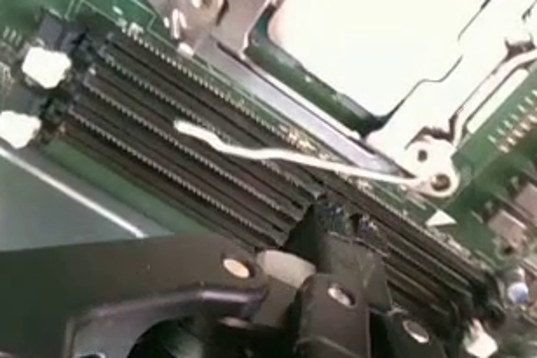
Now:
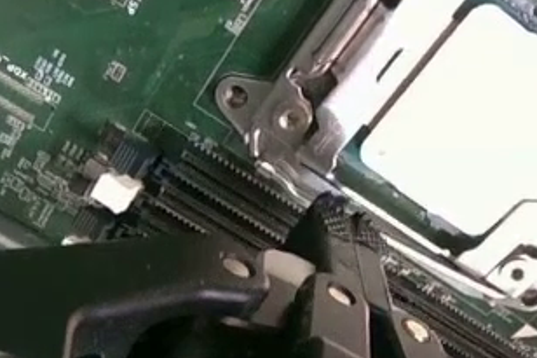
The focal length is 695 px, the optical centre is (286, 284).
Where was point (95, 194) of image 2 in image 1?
[26, 68]
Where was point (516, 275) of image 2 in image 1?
[421, 156]
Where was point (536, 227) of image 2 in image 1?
[437, 109]
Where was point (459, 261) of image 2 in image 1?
[368, 143]
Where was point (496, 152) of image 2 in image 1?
[392, 31]
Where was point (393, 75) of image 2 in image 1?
out of view
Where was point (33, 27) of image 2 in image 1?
out of view
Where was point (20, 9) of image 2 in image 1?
out of view
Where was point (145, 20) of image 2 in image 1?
out of view
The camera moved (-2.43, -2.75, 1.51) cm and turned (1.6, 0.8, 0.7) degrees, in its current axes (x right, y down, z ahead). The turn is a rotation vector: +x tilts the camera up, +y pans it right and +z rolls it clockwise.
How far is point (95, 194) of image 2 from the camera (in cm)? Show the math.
Same point in image 1: (26, 68)
Lens distortion: small
Without the rotation = (26, 68) rotated by (-1.6, -0.8, -0.7) degrees = (15, 91)
Shift in y = 91 - 194 = -103 px
Pixels from centre = 91 - 284 = -193 px
Depth = (focal length * move down - pixels from centre * move ahead) / shift = (695 * (-2.75) - (-193) * 1.51) / (-103) = (-1911.25 - (-291.43)) / (-103) = -1619.82 / (-103) = 15.7 cm
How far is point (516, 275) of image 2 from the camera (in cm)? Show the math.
Same point in image 1: (421, 156)
Lens distortion: small
Without the rotation = (421, 156) rotated by (-1.6, -0.8, -0.7) degrees = (409, 175)
Shift in x = 409 - 516 = -107 px
Pixels from centre = 409 - 286 = 123 px
Depth = (focal length * move right - pixels from centre * move ahead) / shift = (695 * (-2.43) - 123 * 1.51) / (-107) = (-1688.85 - 185.73) / (-107) = -1874.58 / (-107) = 17.5 cm
